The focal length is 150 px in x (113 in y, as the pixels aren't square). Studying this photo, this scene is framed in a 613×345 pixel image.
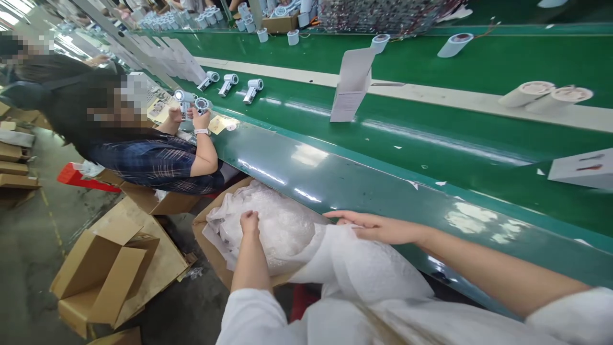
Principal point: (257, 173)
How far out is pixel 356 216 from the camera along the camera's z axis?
0.987 ft

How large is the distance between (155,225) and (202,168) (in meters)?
1.427

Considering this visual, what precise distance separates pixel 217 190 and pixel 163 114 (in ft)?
2.401

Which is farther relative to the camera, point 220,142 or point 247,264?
point 220,142

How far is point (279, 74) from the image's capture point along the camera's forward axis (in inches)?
29.78

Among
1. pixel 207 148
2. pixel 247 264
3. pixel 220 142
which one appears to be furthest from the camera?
pixel 220 142

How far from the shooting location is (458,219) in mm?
386

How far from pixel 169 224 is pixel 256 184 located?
1.421 metres

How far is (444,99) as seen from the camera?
48.5 cm

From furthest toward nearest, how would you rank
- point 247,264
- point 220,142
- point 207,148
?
1. point 220,142
2. point 207,148
3. point 247,264

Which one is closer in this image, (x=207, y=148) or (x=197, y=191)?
(x=207, y=148)

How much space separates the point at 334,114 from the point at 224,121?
488 millimetres

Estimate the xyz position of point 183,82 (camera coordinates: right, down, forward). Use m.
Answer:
(-0.491, -0.799, 0.997)

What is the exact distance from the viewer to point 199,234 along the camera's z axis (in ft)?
2.300

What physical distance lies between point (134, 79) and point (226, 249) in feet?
4.408

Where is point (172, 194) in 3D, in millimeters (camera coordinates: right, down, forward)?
(-685, 221, 1225)

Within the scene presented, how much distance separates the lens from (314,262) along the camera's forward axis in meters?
0.297

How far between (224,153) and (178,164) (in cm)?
25.1

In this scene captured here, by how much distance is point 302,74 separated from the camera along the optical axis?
71.0 centimetres

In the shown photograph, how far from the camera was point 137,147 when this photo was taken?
1.595 ft

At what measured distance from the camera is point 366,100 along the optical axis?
0.563 meters

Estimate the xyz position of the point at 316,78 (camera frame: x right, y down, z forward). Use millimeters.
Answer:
(261, -552, 663)
